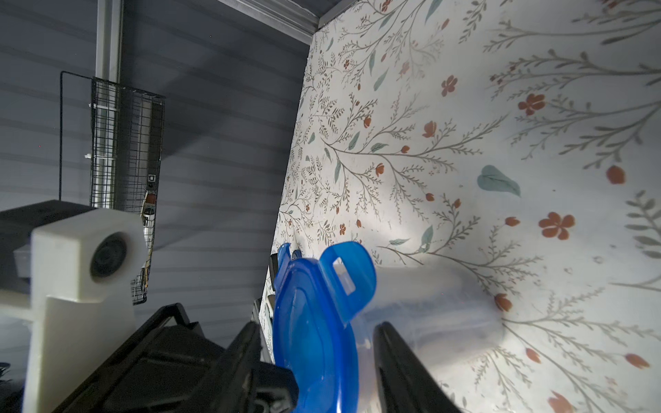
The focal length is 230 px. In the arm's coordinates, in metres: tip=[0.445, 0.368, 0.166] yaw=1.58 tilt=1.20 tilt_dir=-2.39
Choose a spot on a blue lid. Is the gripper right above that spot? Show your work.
Blue lid: at (297, 313)
Going straight down, the gripper lands at: (338, 332)
Error right in the image: about -0.038 m
Error up in the image: about 0.002 m
Image right, in the arm's axes = (cos(yaw), sin(yaw)) = (cos(1.58), sin(1.58)) = (-0.009, 1.000)
Image up, in the arm's axes = (-sin(yaw), cos(yaw)) = (-1.000, -0.009)
Move = error right * image right + error up * image up = -0.038 * (-0.009, 1.000) + 0.002 * (-1.000, -0.009) = (-0.002, -0.038) m
Goal = tip + move = (0.445, 0.368) + (-0.002, -0.038) = (0.443, 0.330) m
Length of the move = sqrt((-0.002)^2 + (-0.038)^2) = 0.038 m
Lined up (within 0.02 m)? 0.038 >= 0.02, so no
